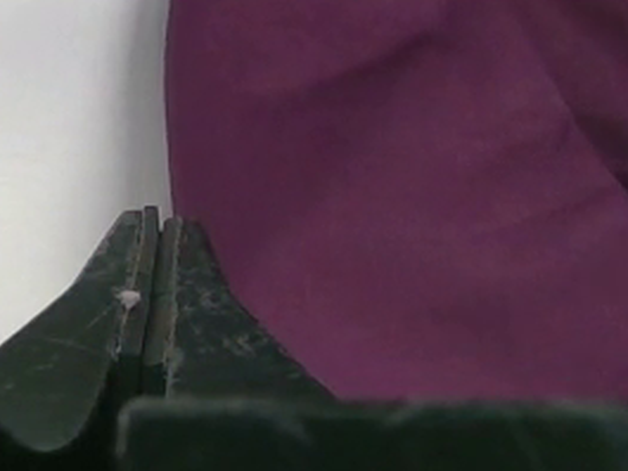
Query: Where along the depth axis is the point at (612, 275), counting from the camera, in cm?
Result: 26.3cm.
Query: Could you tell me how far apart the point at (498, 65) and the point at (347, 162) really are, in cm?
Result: Straight line: 4.7cm.
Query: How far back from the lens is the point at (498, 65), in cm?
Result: The camera is 24.3cm from the point at (498, 65).
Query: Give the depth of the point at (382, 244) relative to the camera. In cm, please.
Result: Roughly 24.6cm.
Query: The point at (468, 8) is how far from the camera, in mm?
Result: Approximately 239mm.
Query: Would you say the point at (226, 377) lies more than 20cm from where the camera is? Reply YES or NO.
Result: NO
